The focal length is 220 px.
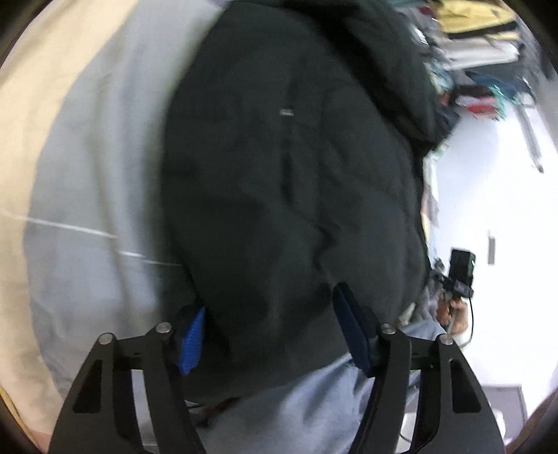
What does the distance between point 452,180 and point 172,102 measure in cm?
224.1

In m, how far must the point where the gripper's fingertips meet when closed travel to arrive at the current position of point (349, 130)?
0.138

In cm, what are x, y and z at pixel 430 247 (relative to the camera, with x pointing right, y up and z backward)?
(70.1, -7.7, -79.8)

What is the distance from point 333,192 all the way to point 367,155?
67 millimetres

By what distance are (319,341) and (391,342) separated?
77mm

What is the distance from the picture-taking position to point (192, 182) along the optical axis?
0.313ft

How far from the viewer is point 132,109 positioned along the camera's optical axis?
3.36 inches

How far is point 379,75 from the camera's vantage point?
0.229 metres

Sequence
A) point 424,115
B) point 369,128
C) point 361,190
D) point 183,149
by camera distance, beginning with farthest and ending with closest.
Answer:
point 424,115 → point 369,128 → point 361,190 → point 183,149

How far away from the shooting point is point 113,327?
0.273 ft

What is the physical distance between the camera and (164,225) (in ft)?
0.346

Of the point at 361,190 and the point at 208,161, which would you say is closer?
the point at 208,161

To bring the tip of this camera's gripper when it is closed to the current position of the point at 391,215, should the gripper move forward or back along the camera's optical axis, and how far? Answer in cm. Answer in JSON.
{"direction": "forward", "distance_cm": 7.1}

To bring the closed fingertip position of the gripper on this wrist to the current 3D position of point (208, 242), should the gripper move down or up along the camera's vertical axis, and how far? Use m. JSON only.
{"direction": "up", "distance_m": 0.029}

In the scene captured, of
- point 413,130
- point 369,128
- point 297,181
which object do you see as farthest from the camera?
point 413,130

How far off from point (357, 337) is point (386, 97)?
363 millimetres

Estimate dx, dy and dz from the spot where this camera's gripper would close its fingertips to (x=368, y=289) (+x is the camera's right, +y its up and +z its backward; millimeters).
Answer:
(83, -19, -47)

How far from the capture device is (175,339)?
2.62 inches

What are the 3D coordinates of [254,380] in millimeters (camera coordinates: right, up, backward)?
(-14, -93, -109)

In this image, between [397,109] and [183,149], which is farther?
[397,109]

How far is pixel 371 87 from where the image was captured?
0.255m

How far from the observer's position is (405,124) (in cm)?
33.4

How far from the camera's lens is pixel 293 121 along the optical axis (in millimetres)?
122

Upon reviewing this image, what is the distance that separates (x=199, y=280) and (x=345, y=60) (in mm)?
284

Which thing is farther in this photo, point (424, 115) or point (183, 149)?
point (424, 115)

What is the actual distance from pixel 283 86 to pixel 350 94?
0.346 feet

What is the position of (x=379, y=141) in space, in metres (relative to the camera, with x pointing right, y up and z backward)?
(0.113, 0.096, -0.202)
